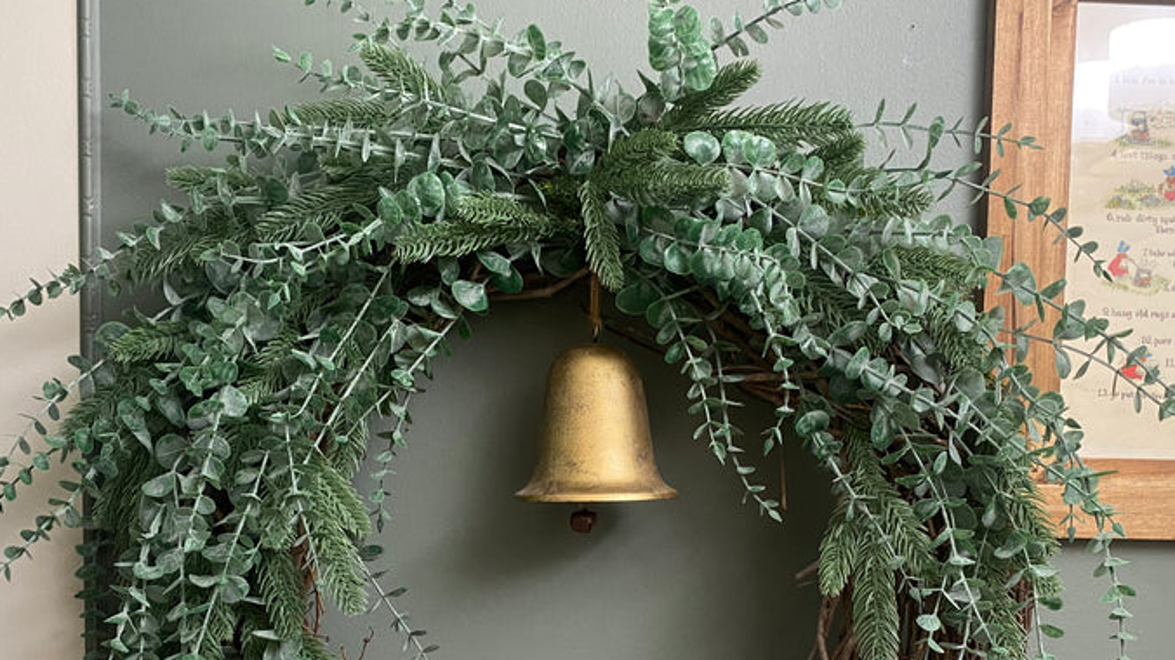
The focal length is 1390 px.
How much distance lies between the grapevine wreath at [680, 271] and the gold bell at [595, 435], point to point? Close to 9 cm.
please estimate depth for the gold bell at [595, 435] 69 cm from the camera.
For this image, is the camera closer to the point at [464, 442] or not, when compared with the grapevine wreath at [680, 271]? nope
What's the z-distance of the point at [810, 129] from the camera? Estimated at 69 cm.
Tell me the distance between the point at [560, 228] and the point at [598, 455]. About 12 cm, straight-line.
How far is the point at [598, 455] from me, looking through this camera? Maybe 69 cm.
What depth does the camera see the point at [560, 228] at? Maybe 70 cm.
